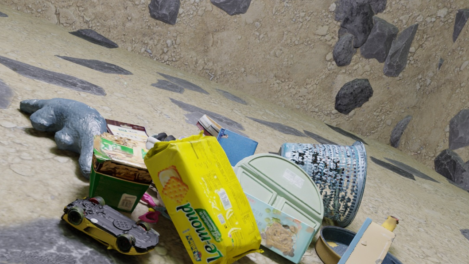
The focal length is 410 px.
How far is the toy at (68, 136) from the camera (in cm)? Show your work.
Edge pixels: (20, 102), (90, 171)
True span ≈ 21.7 cm
Apparent span = √((90 - 20)² + (171 - 102)²) = 98 px
Distance = focal length · true span / apparent span = 410 · 21.7 / 98 = 90.8 cm
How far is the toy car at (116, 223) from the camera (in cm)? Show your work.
Edge pixels: (69, 203), (152, 249)
True span ≈ 14.3 cm
Apparent span = √((152 - 69)² + (249 - 203)²) = 95 px
Distance = focal length · true span / apparent span = 410 · 14.3 / 95 = 61.7 cm
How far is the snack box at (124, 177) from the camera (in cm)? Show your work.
Edge pixels: (120, 136), (120, 210)
True span ≈ 13.2 cm
Apparent span = 210 - 136 = 74 px
Distance = focal length · true span / apparent span = 410 · 13.2 / 74 = 73.1 cm
